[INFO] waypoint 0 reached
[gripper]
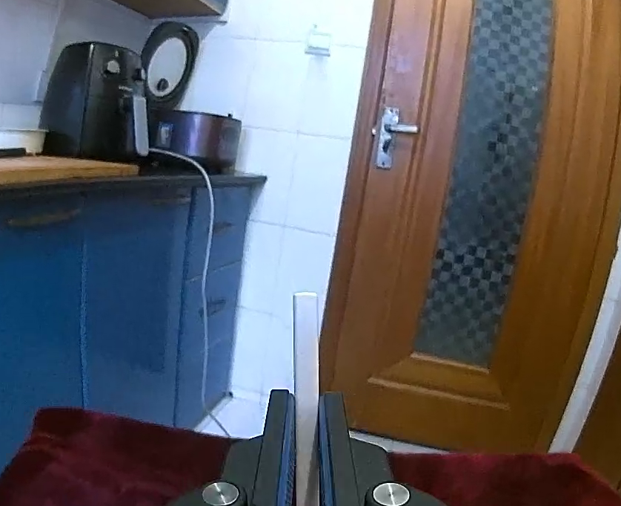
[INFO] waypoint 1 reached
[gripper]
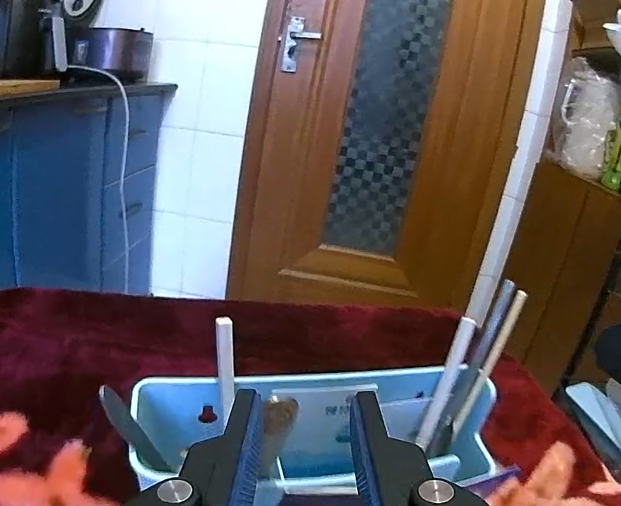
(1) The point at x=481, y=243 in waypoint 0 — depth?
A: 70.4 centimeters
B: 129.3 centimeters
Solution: B
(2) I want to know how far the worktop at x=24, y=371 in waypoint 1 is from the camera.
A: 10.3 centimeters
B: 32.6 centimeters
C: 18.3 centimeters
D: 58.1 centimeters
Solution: B
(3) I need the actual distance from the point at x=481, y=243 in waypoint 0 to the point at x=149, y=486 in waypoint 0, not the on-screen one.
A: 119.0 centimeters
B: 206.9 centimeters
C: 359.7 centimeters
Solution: A
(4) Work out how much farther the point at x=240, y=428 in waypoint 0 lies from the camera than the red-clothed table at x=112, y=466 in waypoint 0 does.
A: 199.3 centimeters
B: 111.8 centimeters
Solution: B
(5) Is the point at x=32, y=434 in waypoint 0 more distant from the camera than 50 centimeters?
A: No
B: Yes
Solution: A
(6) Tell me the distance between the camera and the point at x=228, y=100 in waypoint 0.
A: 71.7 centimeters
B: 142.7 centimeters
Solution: B
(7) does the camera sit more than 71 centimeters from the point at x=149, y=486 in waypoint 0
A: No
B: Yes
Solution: A
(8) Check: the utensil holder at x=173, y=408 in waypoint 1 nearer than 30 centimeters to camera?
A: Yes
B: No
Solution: A
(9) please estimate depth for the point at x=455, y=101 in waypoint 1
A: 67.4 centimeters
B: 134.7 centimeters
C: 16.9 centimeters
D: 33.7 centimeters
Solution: B
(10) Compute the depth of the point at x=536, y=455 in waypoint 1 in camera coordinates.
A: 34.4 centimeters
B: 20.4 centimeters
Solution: A
